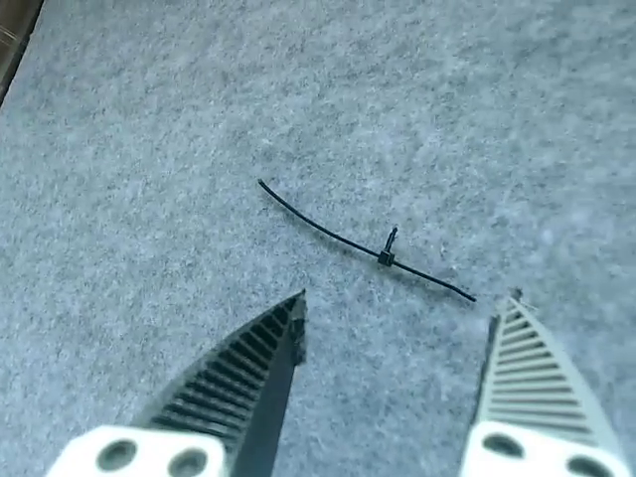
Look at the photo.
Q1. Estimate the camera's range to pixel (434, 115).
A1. Roughly 174 mm.

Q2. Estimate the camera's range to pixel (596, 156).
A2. Roughly 140 mm.

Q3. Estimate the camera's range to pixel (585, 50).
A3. Roughly 151 mm.

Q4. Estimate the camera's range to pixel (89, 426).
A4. Roughly 220 mm.

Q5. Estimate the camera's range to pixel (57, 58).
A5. Roughly 361 mm.

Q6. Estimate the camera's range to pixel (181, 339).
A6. Roughly 207 mm.

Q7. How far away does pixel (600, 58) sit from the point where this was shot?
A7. Roughly 148 mm.

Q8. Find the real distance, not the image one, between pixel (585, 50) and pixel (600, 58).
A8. Roughly 6 mm.

